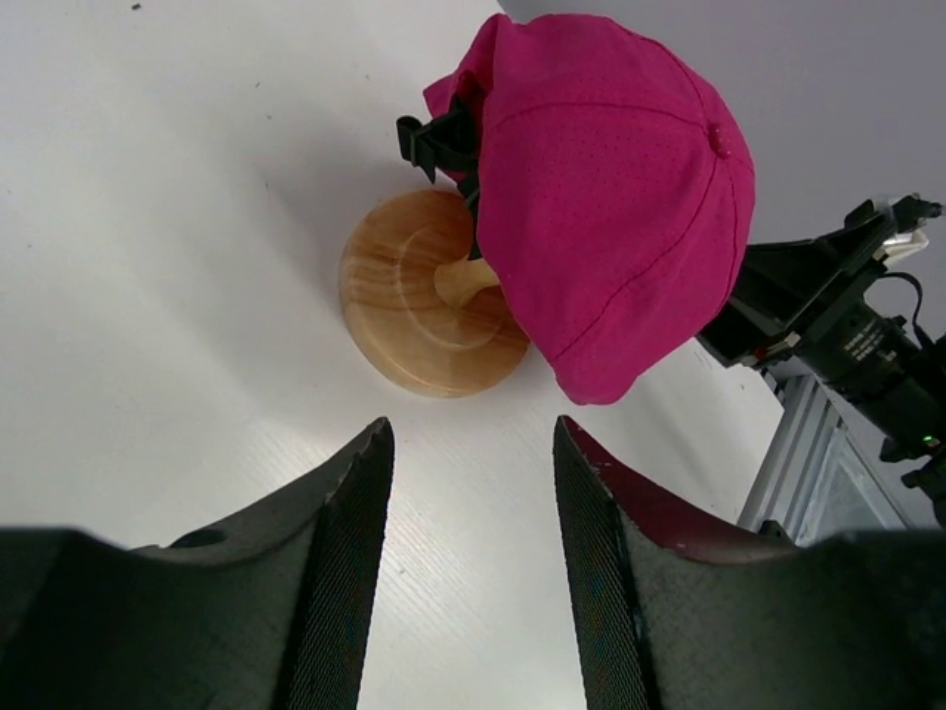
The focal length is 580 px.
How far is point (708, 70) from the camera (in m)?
0.55
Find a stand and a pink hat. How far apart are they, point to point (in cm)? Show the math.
Stand: at (430, 314), depth ~ 38.2 cm
Pink hat: at (614, 194), depth ~ 22.4 cm
Difference in the image plane ~ 9.1 cm
Depth difference = 38.2 - 22.4 = 15.8 cm
Total distance = sqrt(difference in the image plane**2 + depth difference**2) = sqrt(9.1**2 + 15.8**2) = 18.2 cm
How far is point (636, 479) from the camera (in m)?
0.10
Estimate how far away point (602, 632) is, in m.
0.09
